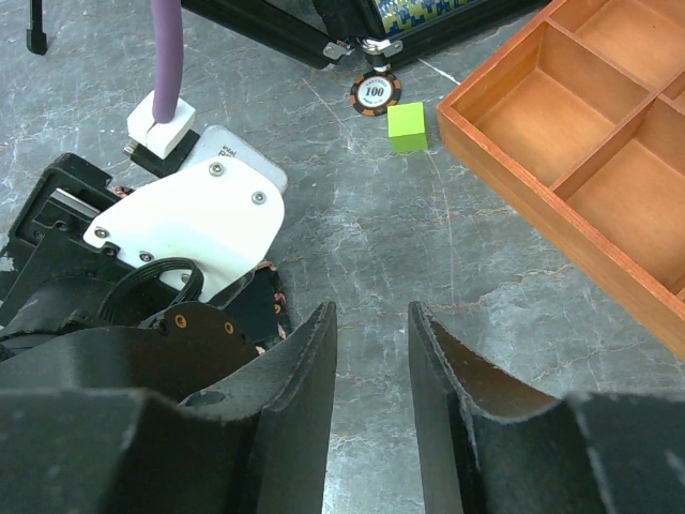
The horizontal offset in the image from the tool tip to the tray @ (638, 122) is 16.0 cm to the right.
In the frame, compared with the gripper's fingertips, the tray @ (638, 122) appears higher.
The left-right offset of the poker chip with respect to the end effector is 0.2 cm to the right.
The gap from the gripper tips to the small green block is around 20.7 cm.
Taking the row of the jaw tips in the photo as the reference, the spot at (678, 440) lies below it.
